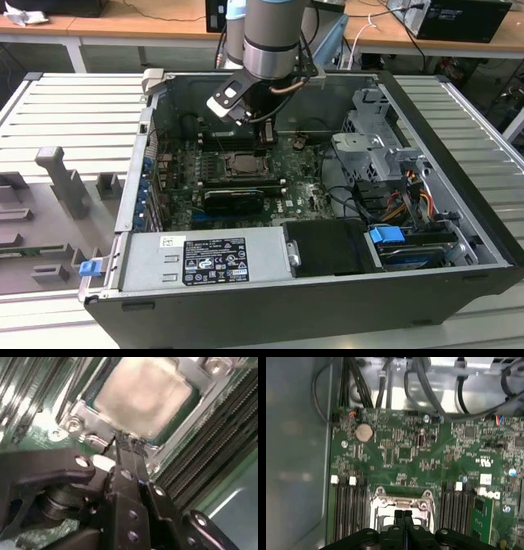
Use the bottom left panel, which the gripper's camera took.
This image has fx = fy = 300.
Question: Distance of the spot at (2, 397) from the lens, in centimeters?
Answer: Approximately 16.2 cm.

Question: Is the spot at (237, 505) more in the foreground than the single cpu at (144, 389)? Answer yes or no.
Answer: no

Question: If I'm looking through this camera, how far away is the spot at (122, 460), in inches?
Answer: The camera is 5.7 in from the spot at (122, 460).

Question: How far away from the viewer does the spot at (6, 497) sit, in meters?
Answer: About 0.074 m.

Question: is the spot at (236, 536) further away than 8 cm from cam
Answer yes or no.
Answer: yes

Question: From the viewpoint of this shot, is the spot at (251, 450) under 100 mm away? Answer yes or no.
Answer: no

